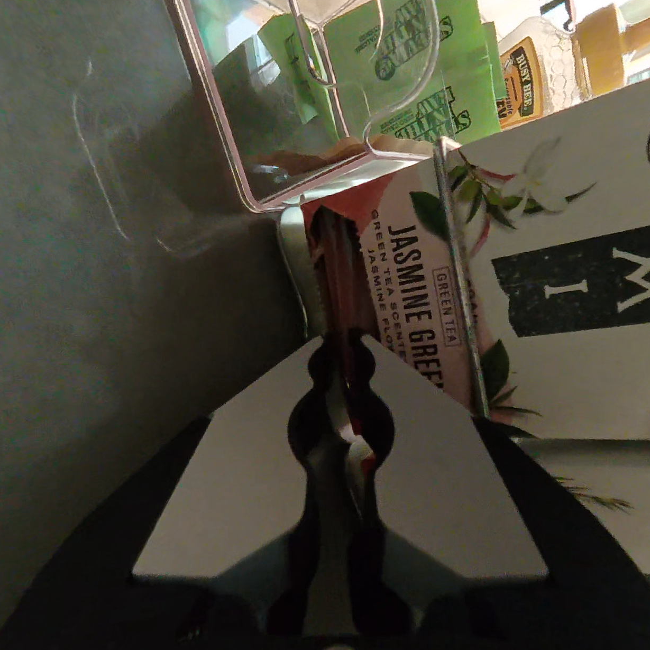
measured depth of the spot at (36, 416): 3.7 inches
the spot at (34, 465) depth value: 3.6 inches
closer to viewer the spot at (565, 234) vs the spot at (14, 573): the spot at (14, 573)
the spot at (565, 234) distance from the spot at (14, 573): 5.7 inches
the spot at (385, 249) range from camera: 5.2 inches
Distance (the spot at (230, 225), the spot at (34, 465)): 3.6 inches
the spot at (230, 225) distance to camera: 5.9 inches
